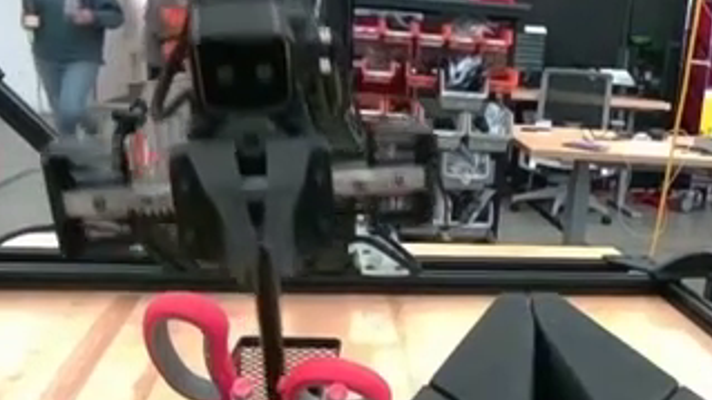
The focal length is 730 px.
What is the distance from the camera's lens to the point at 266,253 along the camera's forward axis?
31.8 cm

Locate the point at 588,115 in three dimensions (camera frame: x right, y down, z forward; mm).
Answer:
(1124, -410, 3384)

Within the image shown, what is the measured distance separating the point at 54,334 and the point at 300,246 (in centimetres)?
36.3

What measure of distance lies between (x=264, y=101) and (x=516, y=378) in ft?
0.974

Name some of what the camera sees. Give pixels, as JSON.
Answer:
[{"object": "person", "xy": [68, 18]}]

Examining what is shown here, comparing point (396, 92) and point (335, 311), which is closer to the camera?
point (335, 311)

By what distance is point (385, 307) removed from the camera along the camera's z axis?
70.0cm

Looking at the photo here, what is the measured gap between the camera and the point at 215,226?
314 millimetres

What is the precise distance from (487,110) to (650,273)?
1558 mm

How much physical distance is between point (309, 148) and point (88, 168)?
10.3 centimetres

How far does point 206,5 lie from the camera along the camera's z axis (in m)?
0.353

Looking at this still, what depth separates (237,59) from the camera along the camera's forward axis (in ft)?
1.137

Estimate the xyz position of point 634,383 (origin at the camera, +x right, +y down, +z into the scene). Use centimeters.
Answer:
(2.8, 1.9, 7.0)

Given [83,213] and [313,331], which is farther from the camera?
[313,331]

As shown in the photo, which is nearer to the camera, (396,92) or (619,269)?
(619,269)

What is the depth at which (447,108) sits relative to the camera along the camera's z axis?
2.267 meters

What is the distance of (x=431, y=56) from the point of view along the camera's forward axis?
7.414ft

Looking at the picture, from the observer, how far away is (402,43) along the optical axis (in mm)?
2260
